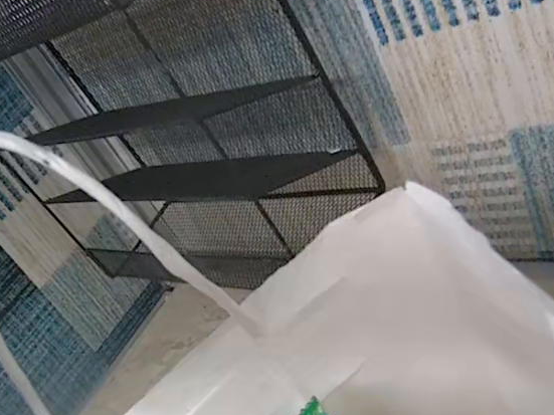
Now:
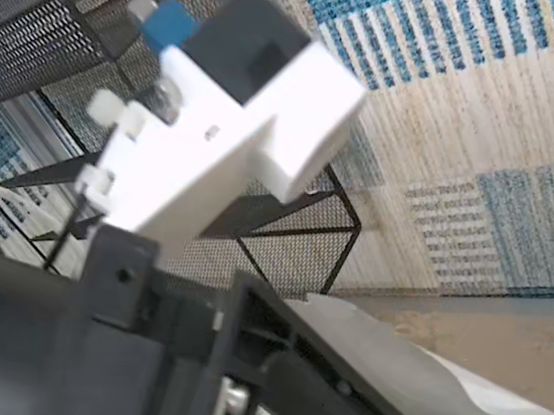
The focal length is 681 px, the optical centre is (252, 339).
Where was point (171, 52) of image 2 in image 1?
moved
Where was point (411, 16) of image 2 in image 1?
out of view
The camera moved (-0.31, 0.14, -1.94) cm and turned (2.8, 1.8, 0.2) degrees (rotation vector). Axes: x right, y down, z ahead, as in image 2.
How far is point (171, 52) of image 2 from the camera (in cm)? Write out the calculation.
Same point in image 1: it moved, so can't triangulate
Estimated depth: about 16.8 cm
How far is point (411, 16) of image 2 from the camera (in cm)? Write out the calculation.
Same point in image 1: out of view, so can't triangulate
Estimated depth: about 48.7 cm
